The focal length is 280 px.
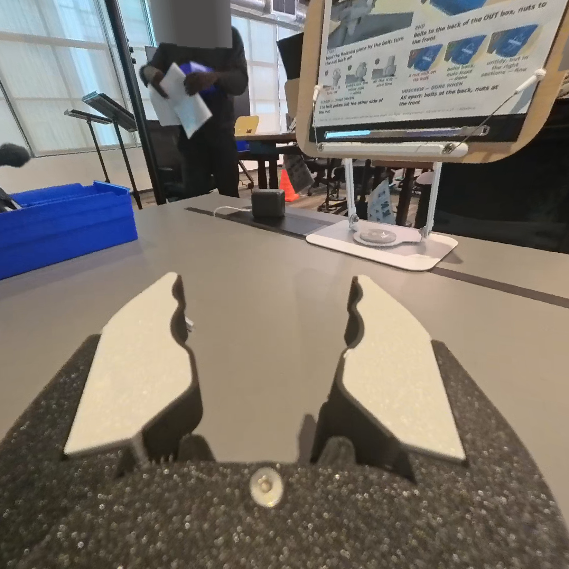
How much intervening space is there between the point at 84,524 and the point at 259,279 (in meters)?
0.372

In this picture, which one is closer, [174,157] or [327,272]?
[327,272]

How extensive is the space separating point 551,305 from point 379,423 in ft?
1.273

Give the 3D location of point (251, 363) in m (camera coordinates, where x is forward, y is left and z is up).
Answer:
(0.261, 0.033, -0.077)

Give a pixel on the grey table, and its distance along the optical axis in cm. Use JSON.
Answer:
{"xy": [260, 256], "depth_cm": 48.2}

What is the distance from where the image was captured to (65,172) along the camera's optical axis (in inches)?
158.35

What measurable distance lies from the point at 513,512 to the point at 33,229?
2.004 feet

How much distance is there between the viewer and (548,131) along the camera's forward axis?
85.0 cm

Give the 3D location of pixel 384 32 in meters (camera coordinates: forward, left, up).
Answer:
(0.387, -0.128, 0.328)

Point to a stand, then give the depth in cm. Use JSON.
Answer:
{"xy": [393, 149], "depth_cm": 39.8}

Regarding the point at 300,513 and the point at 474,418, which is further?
the point at 474,418

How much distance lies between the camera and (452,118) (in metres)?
0.358

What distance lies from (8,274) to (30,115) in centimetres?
503.1

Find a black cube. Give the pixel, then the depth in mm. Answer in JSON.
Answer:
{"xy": [267, 204], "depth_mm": 661}

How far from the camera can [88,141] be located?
422.9cm

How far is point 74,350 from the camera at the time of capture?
281 millimetres

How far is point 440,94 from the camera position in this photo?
1.185ft

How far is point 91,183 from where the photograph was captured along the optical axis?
170.57 inches

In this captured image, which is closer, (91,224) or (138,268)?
(138,268)

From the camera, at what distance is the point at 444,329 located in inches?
11.86

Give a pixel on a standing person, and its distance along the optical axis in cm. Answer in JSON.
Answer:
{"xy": [219, 118], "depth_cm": 147.6}

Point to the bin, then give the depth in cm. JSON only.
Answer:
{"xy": [44, 220], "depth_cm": 44.4}
